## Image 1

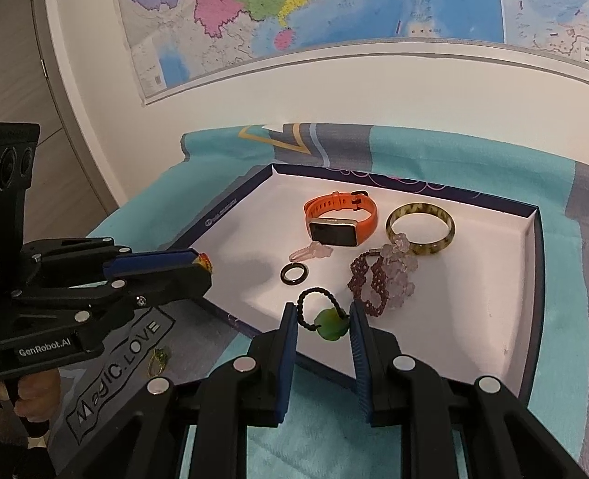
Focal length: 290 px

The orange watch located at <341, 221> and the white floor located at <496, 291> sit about 14 cm from each other.
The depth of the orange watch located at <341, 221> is 23 cm.
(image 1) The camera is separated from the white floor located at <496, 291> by 17 cm.
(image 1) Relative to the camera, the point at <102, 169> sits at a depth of 116 cm.
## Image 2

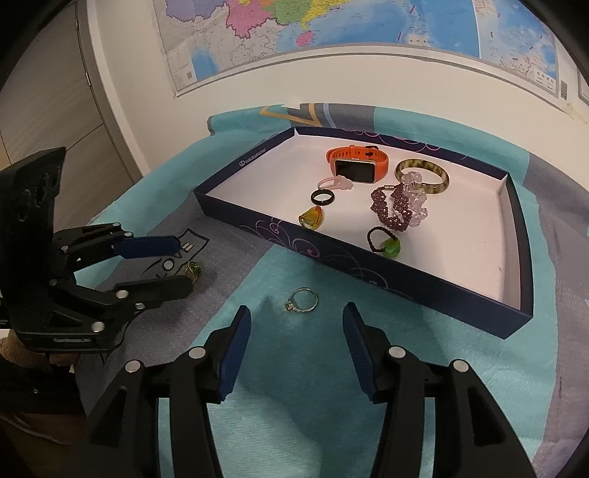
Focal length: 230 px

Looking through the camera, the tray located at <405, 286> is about 12 cm away.
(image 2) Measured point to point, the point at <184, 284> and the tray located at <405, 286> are 14 cm apart.
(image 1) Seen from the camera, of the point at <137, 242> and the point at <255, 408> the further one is the point at <137, 242>.
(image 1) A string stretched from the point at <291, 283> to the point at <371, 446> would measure 14 cm.
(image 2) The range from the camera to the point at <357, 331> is 9 cm.
